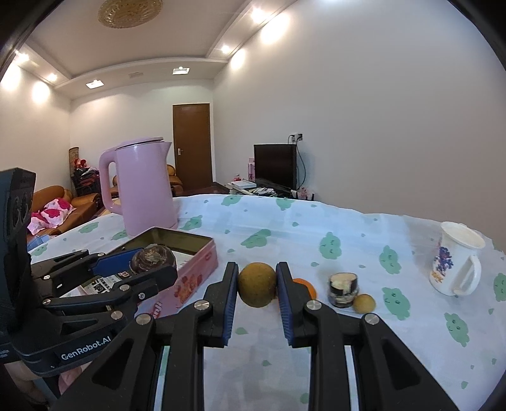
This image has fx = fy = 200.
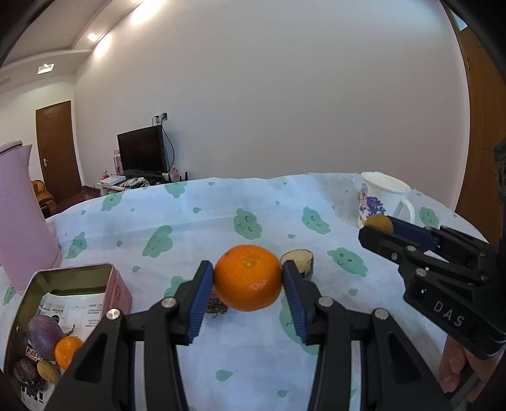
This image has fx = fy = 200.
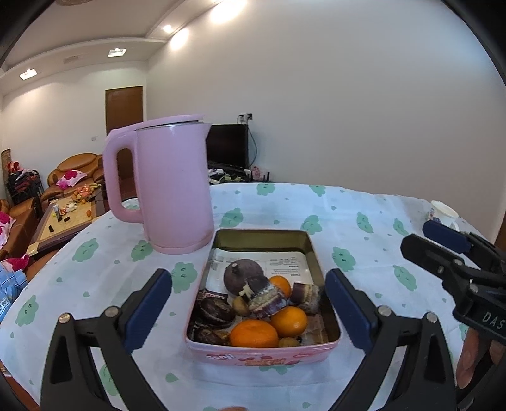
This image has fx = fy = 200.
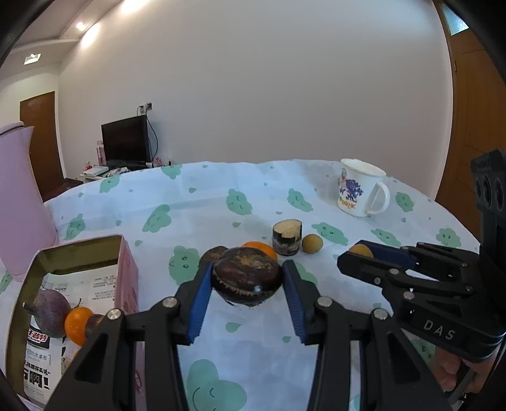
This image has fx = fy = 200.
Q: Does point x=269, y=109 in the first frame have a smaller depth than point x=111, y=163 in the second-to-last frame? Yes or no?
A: No
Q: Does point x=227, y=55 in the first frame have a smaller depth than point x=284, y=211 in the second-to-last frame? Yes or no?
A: No
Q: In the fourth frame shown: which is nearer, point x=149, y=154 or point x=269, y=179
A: Point x=269, y=179
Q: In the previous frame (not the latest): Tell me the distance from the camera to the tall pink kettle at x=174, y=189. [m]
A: 0.29 m
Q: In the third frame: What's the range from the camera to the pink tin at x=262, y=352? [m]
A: 0.14 m
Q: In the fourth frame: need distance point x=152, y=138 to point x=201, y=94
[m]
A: 0.65 m
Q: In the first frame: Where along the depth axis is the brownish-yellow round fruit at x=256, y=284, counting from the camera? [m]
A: 0.11 m
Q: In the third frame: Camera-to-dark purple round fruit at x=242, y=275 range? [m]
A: 0.22 m
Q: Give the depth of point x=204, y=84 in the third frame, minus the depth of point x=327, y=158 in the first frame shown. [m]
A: 0.45 m
